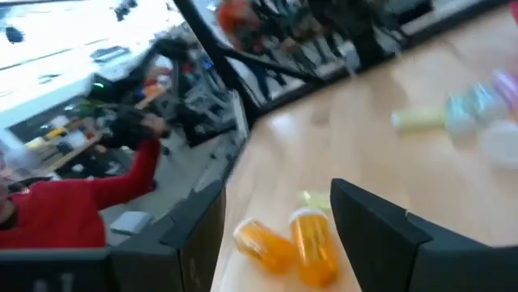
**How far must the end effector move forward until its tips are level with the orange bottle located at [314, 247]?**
0.107 m

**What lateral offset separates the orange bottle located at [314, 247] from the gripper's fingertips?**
right: 0.043 m

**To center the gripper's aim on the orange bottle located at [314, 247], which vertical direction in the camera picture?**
down

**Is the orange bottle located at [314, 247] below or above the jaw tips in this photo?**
below

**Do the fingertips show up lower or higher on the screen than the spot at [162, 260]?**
higher

